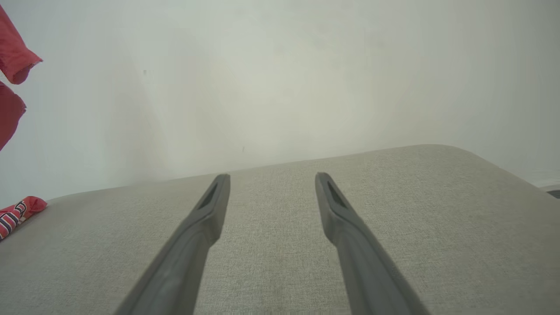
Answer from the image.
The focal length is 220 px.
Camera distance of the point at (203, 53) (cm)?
51.5

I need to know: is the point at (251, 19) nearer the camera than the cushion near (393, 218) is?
no

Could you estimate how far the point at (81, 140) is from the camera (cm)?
61.6

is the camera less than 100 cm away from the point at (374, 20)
yes

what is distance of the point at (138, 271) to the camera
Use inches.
9.8

